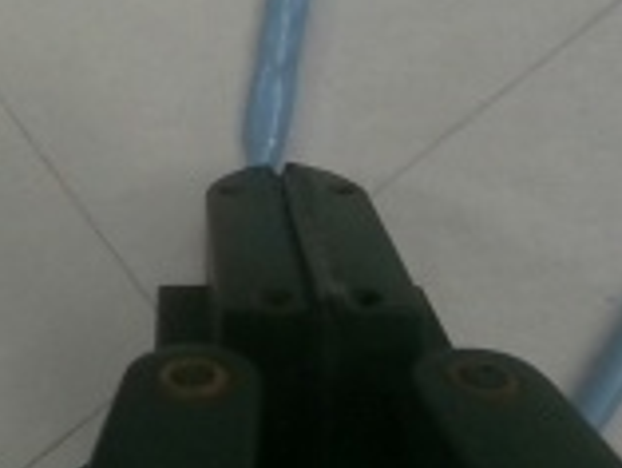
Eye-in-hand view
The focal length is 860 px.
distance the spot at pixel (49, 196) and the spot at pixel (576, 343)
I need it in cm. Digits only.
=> 7.0
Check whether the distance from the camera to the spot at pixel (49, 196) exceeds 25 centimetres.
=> No.
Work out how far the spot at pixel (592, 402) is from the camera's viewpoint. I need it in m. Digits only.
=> 0.109
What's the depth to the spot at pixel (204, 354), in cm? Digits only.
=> 7.2
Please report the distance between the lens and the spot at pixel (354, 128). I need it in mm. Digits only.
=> 114
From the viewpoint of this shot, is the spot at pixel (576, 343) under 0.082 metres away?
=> No.
